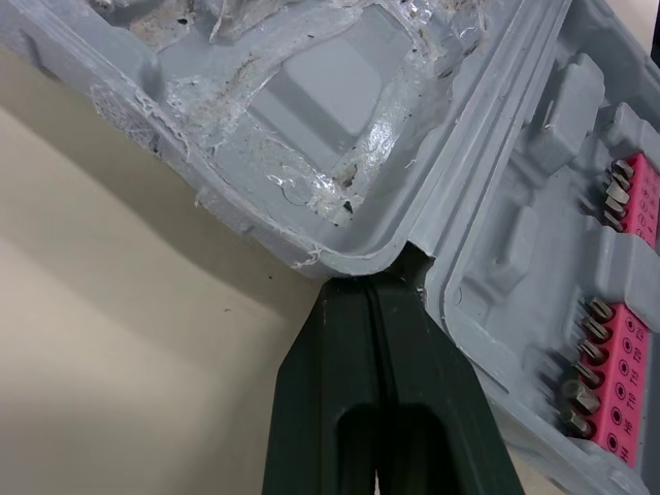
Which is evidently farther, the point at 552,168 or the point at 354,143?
the point at 552,168

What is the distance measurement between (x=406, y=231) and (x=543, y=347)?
2.68 inches

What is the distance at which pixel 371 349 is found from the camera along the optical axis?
66 millimetres

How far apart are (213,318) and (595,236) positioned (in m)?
0.133

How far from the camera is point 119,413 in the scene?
7.7cm

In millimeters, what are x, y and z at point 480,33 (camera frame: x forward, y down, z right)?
(143, -77, 54)

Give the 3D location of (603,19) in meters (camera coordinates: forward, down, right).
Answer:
(0.183, -0.106, 0.126)

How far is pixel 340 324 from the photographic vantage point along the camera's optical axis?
71 mm

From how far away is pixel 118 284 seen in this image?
3.25 inches

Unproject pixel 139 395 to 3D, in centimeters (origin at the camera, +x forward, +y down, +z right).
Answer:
(7.9, 2.9, -3.7)

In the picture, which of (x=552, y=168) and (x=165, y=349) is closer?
(x=165, y=349)

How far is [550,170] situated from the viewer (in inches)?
5.67

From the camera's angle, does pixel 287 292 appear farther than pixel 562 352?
No

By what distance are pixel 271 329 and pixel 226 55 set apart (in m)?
0.068

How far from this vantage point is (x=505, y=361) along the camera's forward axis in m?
0.094

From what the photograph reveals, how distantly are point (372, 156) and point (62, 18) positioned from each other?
74mm

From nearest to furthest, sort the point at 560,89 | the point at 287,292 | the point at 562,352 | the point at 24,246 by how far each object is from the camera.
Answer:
the point at 24,246, the point at 287,292, the point at 562,352, the point at 560,89

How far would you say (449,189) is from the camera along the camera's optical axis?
10.5 cm

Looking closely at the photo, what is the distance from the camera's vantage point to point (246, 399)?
88 mm

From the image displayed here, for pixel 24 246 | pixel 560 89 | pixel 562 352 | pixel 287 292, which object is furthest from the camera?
pixel 560 89

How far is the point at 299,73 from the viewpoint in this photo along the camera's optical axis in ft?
0.353

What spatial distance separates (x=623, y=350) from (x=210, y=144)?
0.133 meters

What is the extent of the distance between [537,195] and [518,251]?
29 millimetres
